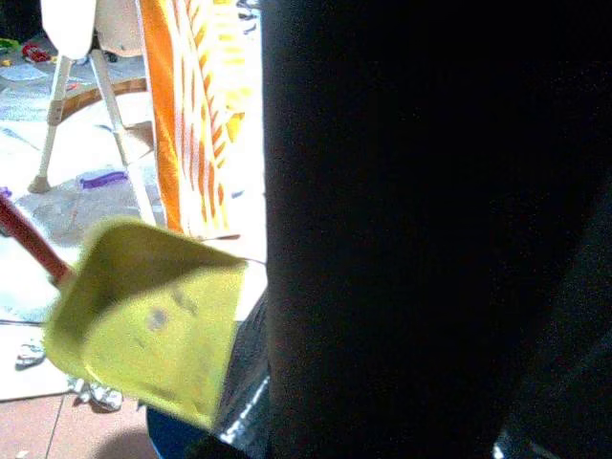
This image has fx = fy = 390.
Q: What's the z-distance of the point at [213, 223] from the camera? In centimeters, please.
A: 121.6 cm
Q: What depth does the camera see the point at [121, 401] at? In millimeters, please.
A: 833 mm
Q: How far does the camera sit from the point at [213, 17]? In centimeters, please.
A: 95.0 cm
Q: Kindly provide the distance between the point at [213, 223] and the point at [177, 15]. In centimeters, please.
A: 57.8 cm
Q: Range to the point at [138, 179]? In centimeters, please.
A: 103.0 cm
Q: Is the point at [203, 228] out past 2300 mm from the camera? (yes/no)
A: no
